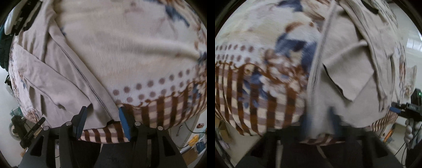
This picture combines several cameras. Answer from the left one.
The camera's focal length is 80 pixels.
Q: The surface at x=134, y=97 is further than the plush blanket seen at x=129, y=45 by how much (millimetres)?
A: 22mm
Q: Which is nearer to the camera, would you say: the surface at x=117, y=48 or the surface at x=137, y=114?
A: the surface at x=117, y=48
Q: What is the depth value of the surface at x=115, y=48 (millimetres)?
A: 95mm
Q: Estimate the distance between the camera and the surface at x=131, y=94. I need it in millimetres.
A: 111mm
